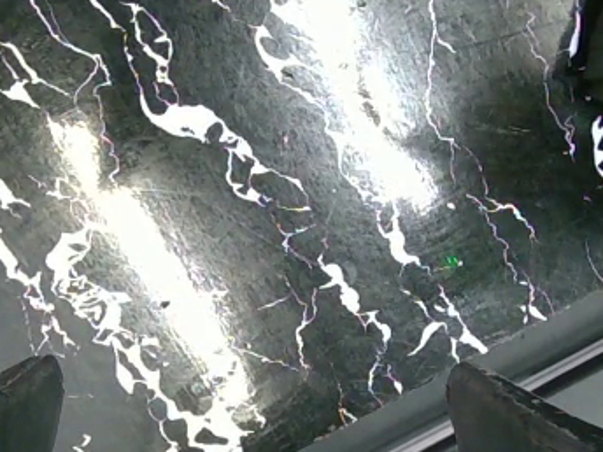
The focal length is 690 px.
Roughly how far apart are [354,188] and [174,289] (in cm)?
9.6

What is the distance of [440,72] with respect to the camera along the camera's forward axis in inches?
12.34

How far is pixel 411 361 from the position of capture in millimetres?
349

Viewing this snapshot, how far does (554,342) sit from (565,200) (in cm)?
7.7

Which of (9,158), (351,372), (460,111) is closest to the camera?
(9,158)

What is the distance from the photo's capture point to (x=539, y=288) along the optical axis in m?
0.351

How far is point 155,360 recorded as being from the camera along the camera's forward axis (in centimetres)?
32.5

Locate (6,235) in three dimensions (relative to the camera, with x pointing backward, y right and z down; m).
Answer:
(-0.298, -0.132, 0.004)

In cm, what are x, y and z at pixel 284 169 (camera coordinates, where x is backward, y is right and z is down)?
(-31.2, -0.8, -2.5)

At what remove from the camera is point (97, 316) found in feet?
1.031

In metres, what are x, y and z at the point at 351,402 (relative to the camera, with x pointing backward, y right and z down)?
(-0.349, 0.026, 0.091)

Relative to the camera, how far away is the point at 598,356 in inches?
14.57

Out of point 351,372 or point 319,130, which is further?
point 351,372

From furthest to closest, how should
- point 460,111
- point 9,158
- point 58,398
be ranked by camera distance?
point 460,111 > point 9,158 > point 58,398

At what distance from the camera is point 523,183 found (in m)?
0.334

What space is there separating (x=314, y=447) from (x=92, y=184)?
179 mm

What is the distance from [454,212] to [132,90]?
0.159 meters

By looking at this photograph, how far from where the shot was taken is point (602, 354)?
37.0cm

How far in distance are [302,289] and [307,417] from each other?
0.233ft

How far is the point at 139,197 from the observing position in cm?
30.4

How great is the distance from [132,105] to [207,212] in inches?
2.24

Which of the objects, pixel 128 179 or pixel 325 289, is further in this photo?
pixel 325 289

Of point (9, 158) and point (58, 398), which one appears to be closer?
point (58, 398)
